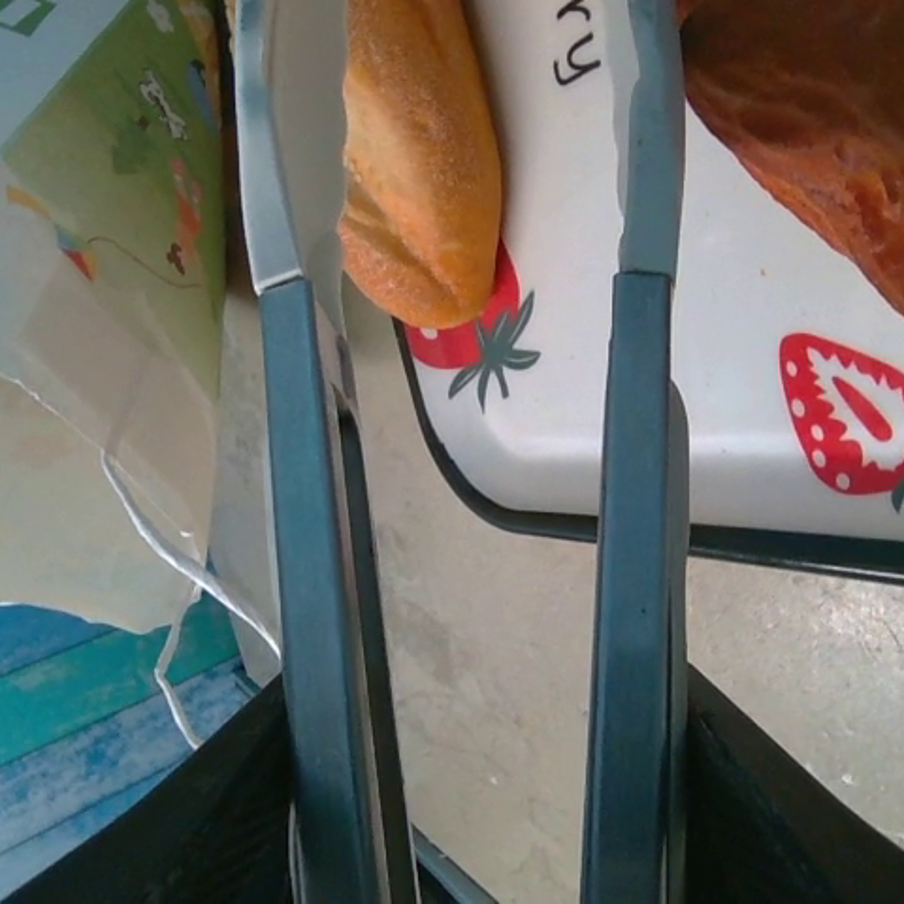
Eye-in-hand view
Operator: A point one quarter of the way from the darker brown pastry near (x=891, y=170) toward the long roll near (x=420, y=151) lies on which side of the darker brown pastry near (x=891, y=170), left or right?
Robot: left
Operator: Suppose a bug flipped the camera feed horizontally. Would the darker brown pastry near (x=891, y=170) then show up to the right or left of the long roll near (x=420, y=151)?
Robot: left
